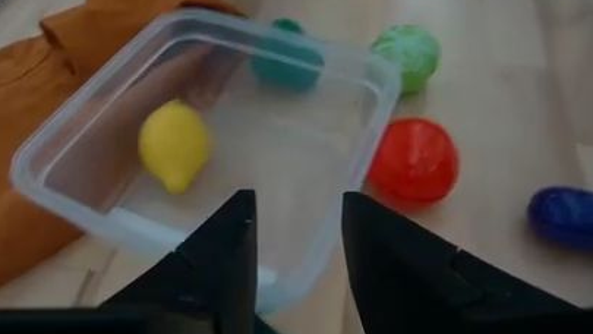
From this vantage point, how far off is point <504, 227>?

29.4cm, roughly.

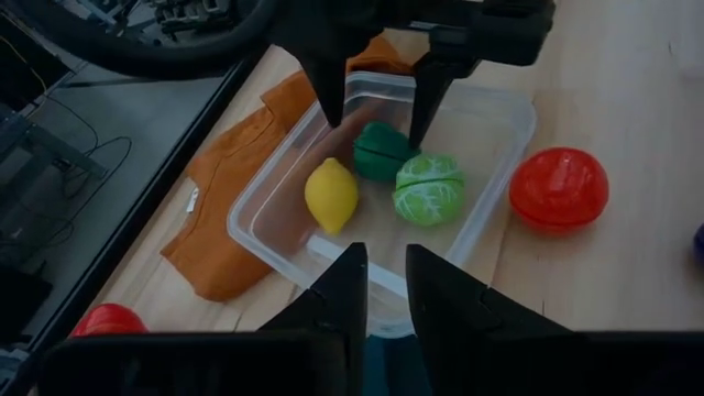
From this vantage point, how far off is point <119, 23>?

341.5cm, roughly.

